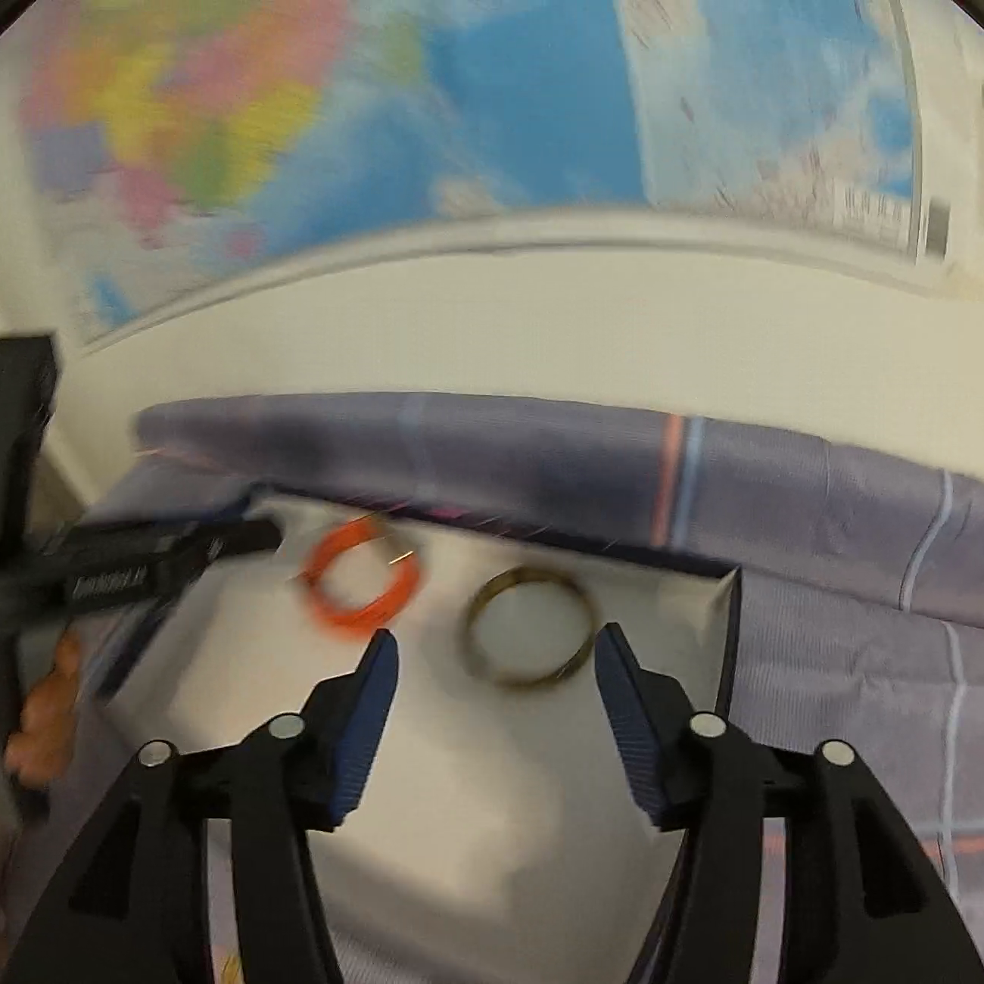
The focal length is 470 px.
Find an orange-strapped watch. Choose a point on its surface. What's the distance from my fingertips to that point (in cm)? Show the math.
Where the fingertips would meet: pixel (498, 651), depth: about 12.9 cm
Orange-strapped watch: pixel (359, 530), depth: about 25.9 cm
Ahead = object depth - fingertip depth = 25.9 - 12.9 = 13.0 cm
Right of the fingertips: about -7.8 cm
Down from the fingertips: about -3.2 cm
Straight-line distance = sqrt(ahead^2 + right^2 + down^2) = sqrt(13.0^2 + (-7.8)^2 + (-3.2)^2) = 15.5 cm
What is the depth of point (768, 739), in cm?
15.0
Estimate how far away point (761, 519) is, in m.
0.23
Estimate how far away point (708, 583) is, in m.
0.19
